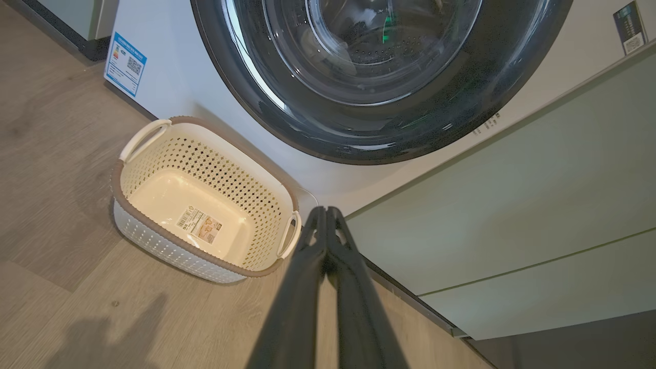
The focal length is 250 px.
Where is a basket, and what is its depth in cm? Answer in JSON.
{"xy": [206, 209], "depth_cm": 54.7}
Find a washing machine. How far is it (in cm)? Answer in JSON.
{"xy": [361, 87], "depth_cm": 42.3}
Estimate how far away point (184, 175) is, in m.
0.54
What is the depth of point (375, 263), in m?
0.74
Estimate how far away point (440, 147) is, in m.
0.41
